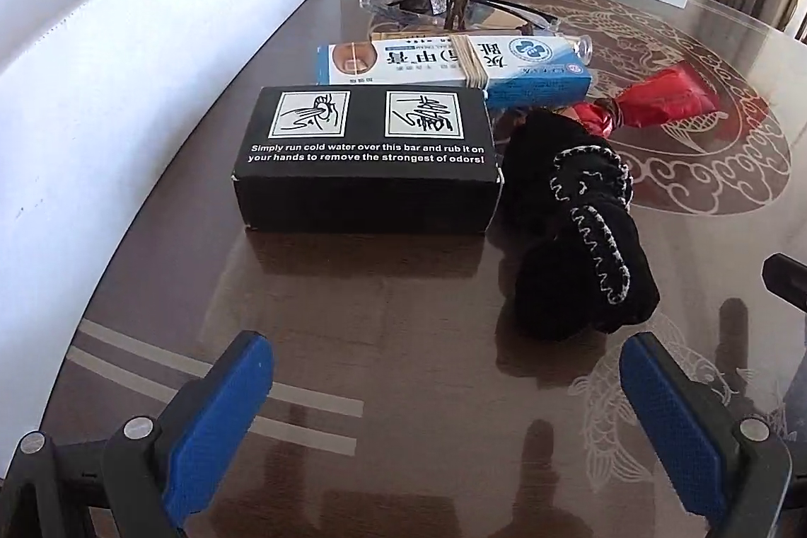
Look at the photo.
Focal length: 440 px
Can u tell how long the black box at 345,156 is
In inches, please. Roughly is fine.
4 inches.
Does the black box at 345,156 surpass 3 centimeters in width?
Yes.
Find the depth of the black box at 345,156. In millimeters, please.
159 millimeters.
